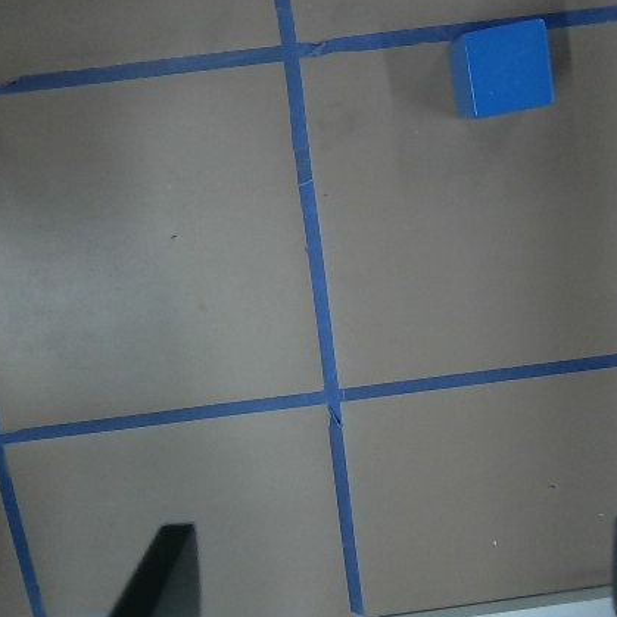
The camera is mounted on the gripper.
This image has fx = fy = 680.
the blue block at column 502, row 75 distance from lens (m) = 0.404
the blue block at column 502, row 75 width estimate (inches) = 2.4
